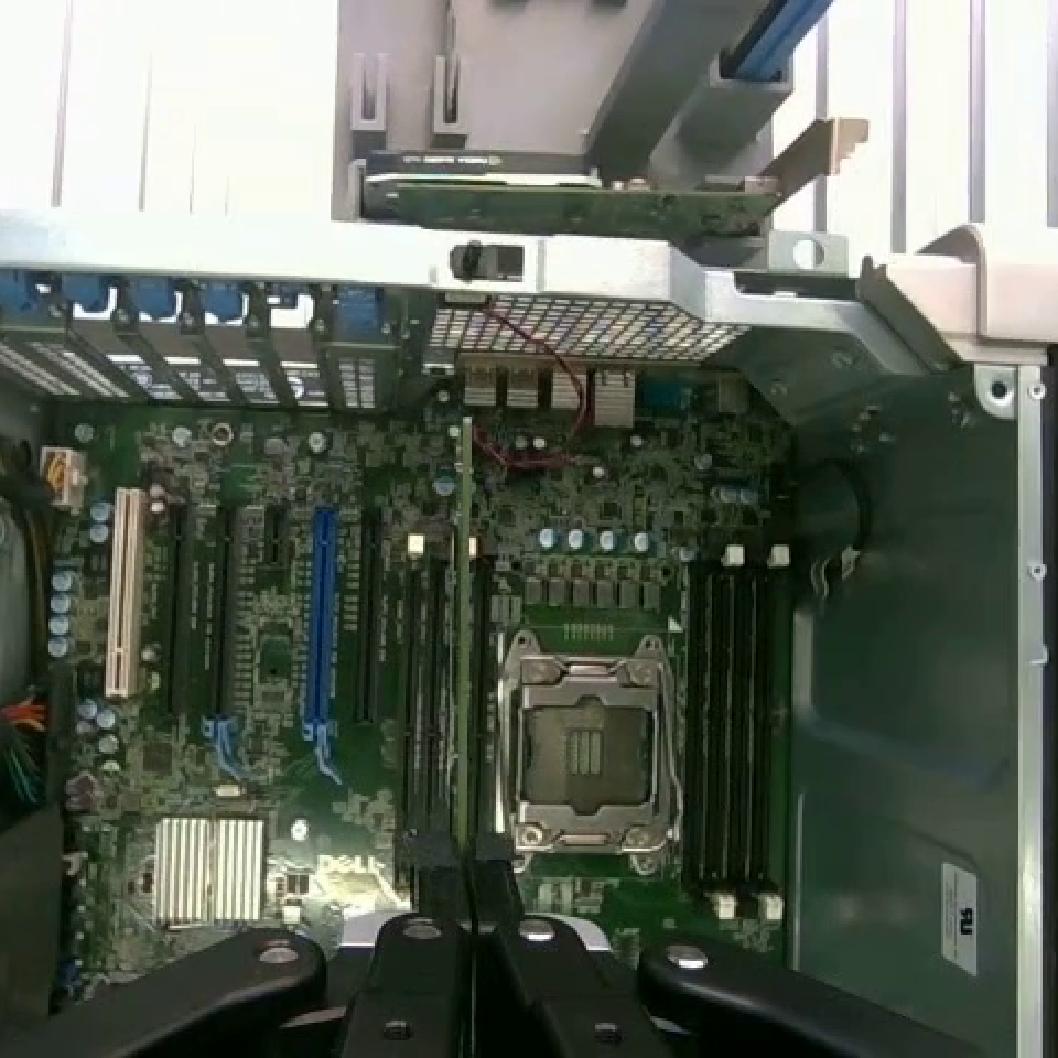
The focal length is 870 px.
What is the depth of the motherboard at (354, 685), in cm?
37.5
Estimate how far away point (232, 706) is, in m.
0.368
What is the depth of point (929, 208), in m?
0.419
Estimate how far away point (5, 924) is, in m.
0.291
